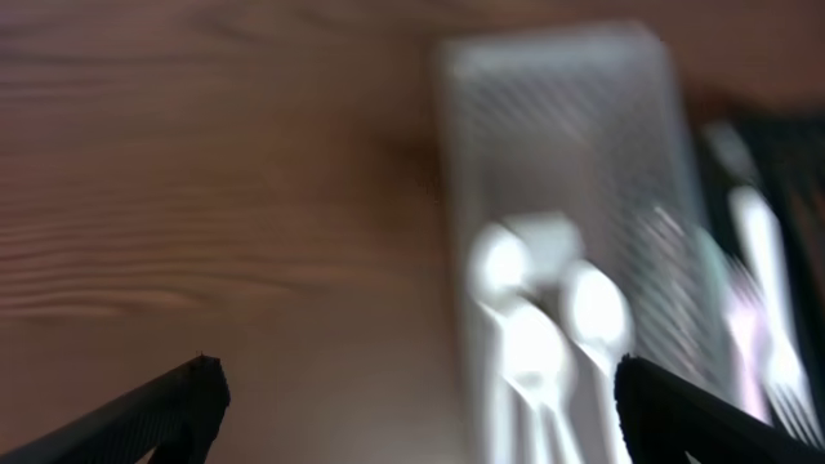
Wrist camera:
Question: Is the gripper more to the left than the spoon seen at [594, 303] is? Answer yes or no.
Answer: yes

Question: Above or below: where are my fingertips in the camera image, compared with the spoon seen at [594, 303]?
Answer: The fingertips appear below the spoon seen at [594, 303] in the camera image.

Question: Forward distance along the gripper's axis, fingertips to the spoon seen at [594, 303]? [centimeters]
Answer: That'd be 17.9 centimetres.

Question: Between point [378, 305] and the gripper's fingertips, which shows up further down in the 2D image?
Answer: The gripper's fingertips are further down in the 2D image.

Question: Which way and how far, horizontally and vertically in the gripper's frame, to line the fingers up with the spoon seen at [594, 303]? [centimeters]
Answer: Move the gripper 13.0 centimetres right and 10.7 centimetres down.

